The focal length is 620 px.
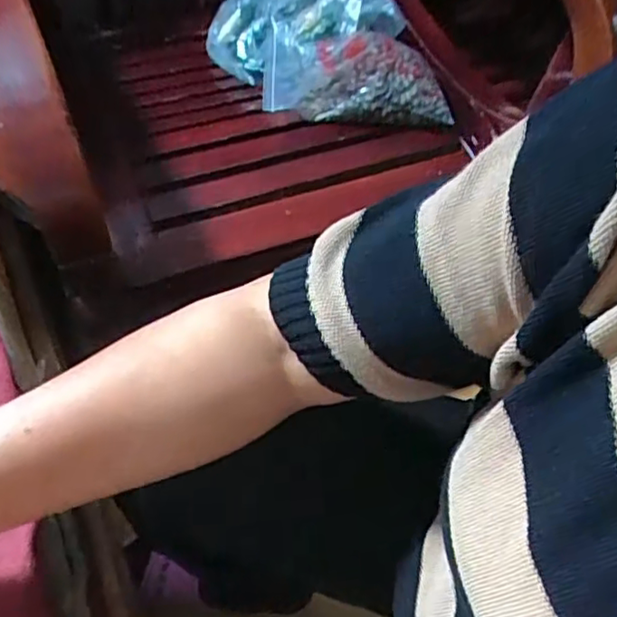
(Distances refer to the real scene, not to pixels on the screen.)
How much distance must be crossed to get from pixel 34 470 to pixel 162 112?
0.564m

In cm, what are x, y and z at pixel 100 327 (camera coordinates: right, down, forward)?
(-23.3, 2.2, 70.2)

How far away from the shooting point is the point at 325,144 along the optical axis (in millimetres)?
739

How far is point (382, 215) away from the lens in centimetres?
33.7

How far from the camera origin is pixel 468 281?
0.915 ft

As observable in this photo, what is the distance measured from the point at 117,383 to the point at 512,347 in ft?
0.655

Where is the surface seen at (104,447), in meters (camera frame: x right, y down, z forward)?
(-0.107, 0.073, 0.328)

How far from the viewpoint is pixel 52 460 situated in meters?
0.317

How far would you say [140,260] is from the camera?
65.3 centimetres

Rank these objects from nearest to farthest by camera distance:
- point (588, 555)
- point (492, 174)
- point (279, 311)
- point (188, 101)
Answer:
point (588, 555) < point (492, 174) < point (279, 311) < point (188, 101)

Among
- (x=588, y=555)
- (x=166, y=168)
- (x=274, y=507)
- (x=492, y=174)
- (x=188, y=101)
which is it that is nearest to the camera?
(x=588, y=555)

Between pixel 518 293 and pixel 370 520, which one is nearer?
pixel 518 293

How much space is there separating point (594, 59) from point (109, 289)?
542 mm

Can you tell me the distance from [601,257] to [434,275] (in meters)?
0.079

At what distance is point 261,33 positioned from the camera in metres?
0.788

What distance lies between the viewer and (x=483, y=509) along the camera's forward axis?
0.292 m

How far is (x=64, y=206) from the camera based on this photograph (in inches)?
18.87

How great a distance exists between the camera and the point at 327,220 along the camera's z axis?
0.710 meters

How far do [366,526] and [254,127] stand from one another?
48.6 cm

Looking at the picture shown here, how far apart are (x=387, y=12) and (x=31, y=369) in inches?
23.14

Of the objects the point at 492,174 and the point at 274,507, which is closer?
the point at 492,174

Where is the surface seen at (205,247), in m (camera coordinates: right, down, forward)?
(-0.110, -0.065, 0.666)

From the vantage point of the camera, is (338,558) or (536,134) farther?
(338,558)
